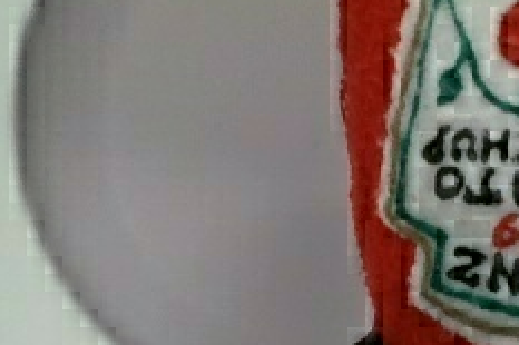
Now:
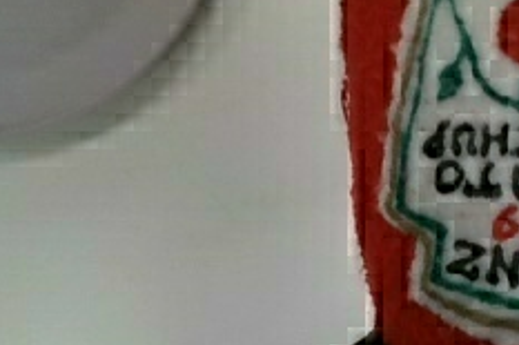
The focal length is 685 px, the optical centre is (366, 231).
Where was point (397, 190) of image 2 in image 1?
moved
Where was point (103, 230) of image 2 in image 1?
out of view
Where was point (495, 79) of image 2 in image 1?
moved
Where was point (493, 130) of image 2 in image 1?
moved
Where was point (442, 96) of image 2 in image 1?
moved
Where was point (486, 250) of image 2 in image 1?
moved
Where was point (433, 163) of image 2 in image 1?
moved
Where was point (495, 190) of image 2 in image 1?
moved
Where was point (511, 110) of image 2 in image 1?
moved
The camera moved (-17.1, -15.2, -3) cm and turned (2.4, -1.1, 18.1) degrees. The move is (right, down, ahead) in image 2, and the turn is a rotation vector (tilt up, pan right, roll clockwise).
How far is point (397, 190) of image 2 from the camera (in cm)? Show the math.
Same point in image 1: it moved, so can't triangulate
Estimated depth ≈ 13.7 cm
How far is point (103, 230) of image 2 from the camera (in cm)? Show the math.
Same point in image 1: out of view, so can't triangulate
Estimated depth ≈ 31.7 cm
